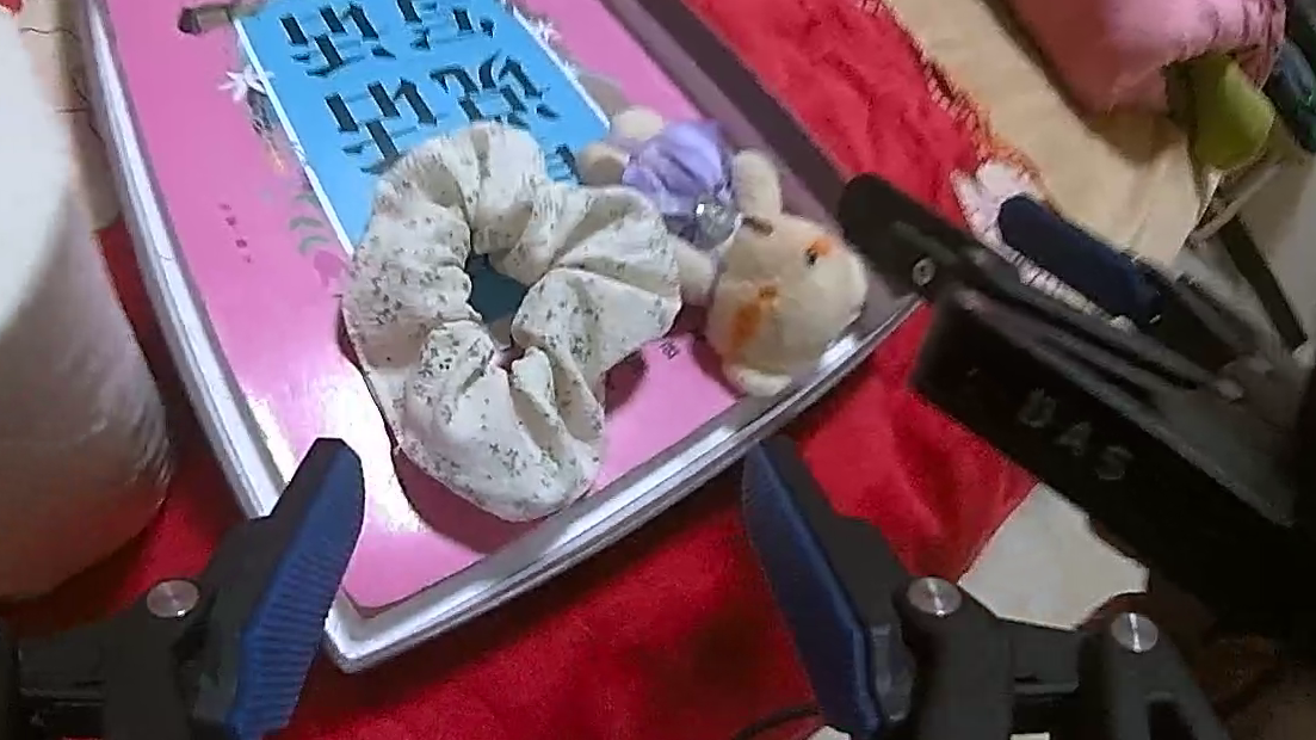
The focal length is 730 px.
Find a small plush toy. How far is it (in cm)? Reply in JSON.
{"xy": [776, 281], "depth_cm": 21.4}
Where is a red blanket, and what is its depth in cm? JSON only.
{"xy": [550, 739], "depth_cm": 15.7}
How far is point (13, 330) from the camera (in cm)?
7.7
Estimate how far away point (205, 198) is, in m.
0.212
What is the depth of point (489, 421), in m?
0.168
